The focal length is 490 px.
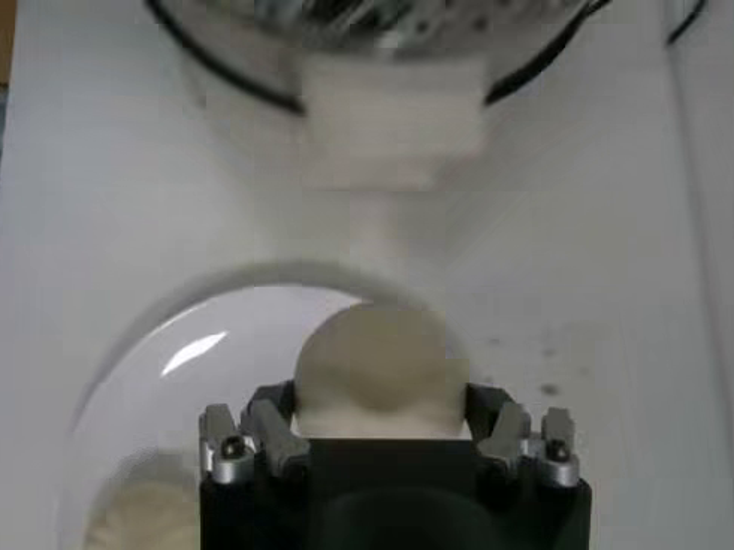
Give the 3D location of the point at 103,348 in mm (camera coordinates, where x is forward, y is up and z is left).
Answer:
(376, -58, 206)

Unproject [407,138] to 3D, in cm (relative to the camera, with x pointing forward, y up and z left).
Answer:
(22.0, 6.1, -1.8)

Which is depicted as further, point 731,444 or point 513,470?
point 731,444

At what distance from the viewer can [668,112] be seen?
1.497ft

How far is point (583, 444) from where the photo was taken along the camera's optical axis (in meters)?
0.398

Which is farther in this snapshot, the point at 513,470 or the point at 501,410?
the point at 501,410

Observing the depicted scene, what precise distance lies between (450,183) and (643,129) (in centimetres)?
19.0

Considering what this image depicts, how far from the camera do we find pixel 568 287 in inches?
16.51

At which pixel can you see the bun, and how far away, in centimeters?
(377, 371), 22.9 centimeters

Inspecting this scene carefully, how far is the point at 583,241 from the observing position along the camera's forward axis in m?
0.428

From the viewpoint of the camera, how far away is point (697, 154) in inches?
17.48

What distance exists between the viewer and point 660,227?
1.429ft

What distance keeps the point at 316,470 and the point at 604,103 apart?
0.441 metres

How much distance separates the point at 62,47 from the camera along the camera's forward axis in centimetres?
41.6

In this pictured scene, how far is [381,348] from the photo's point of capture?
0.232 metres

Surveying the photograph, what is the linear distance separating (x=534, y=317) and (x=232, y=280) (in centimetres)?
25.2

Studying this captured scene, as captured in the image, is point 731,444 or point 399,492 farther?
point 731,444
